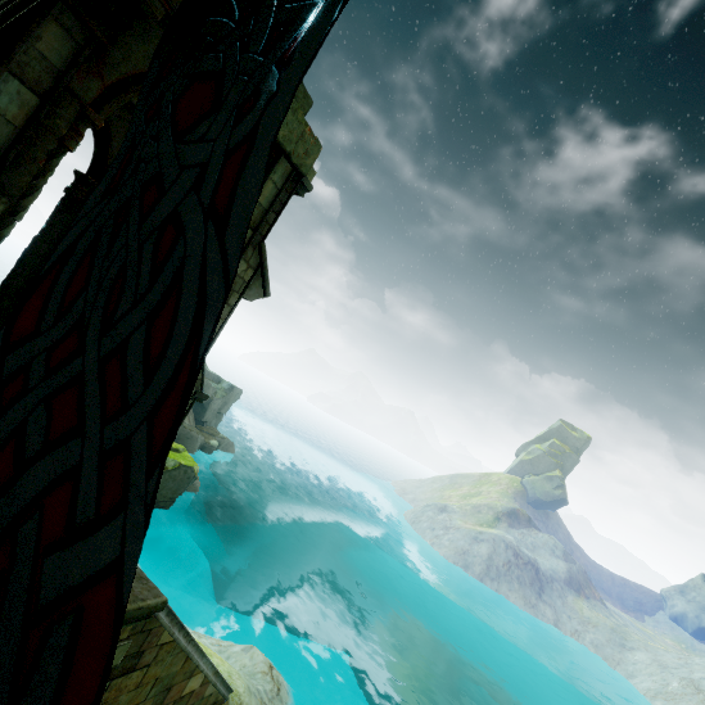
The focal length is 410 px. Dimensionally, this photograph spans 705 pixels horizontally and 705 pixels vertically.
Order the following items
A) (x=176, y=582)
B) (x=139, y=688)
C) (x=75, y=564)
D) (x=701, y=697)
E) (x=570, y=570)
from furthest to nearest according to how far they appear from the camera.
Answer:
(x=570, y=570) → (x=701, y=697) → (x=176, y=582) → (x=139, y=688) → (x=75, y=564)

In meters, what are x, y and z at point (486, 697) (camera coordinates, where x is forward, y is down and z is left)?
(26.77, 23.42, -9.09)

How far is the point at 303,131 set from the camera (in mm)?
7759

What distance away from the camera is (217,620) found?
591 inches

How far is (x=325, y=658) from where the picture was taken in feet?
52.3

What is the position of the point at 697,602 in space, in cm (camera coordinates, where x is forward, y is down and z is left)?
(5172, 3348, -4611)

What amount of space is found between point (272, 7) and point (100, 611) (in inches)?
109

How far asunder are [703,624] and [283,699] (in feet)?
211

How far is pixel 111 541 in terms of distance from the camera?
174 cm

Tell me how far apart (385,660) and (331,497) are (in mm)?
36904

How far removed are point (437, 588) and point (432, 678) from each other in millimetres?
8971

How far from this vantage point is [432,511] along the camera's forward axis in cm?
5031

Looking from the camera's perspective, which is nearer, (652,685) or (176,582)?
(176,582)

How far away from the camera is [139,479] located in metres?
1.68

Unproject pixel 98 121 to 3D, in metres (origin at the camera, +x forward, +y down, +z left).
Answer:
(5.40, -2.89, 3.17)

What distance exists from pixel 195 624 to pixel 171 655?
858cm

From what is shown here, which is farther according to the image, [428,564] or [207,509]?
[428,564]

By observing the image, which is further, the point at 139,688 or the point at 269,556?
the point at 269,556

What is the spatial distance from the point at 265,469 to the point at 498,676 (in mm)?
50058

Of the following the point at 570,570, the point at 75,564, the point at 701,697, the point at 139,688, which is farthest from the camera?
the point at 570,570

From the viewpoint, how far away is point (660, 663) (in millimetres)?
33612

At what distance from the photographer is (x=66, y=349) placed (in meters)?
2.13

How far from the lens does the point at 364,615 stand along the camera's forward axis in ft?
108
